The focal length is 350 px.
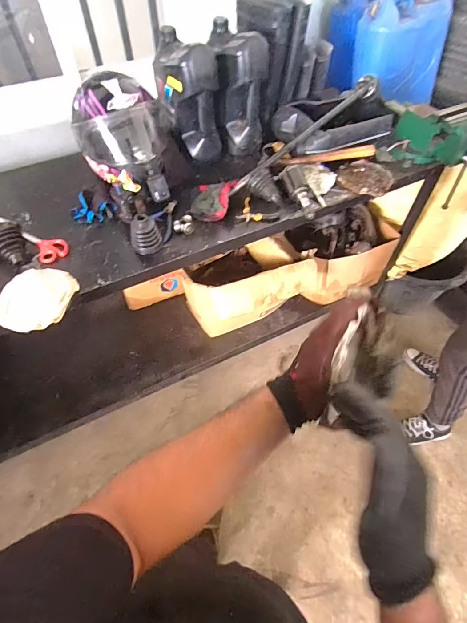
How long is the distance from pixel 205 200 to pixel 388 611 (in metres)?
0.968

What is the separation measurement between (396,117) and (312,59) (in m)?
0.350

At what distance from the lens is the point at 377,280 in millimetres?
1610

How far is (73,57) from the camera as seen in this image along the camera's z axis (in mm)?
1450

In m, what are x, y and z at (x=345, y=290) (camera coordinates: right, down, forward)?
(0.482, -0.089, 1.516)

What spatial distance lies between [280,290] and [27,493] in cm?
130.8

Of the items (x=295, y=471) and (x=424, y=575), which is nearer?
(x=424, y=575)

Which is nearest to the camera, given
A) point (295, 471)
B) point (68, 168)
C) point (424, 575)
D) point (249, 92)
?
point (424, 575)

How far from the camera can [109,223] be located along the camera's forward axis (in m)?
1.016

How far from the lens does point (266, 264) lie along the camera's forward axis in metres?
1.399

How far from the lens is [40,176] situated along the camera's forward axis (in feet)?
3.886

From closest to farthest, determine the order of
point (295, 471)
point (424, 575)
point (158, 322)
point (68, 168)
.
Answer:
point (424, 575) → point (68, 168) → point (295, 471) → point (158, 322)

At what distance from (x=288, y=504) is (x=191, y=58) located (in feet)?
5.082

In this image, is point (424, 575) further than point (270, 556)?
No

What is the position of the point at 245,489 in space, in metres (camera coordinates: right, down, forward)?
(0.047, 0.712, 1.410)

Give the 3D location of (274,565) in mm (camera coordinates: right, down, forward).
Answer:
(149, 929, 1288)

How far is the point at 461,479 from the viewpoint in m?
1.446

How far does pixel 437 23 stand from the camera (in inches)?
55.52

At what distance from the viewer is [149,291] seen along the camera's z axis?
1.565 metres

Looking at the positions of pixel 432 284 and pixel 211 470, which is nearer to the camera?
pixel 211 470

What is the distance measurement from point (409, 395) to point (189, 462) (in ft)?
5.248

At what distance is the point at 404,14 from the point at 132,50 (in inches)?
44.84

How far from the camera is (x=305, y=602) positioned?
1.208 m
